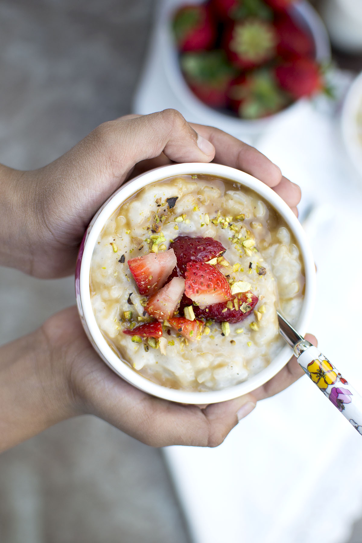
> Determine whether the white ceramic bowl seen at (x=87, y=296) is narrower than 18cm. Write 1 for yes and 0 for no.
1
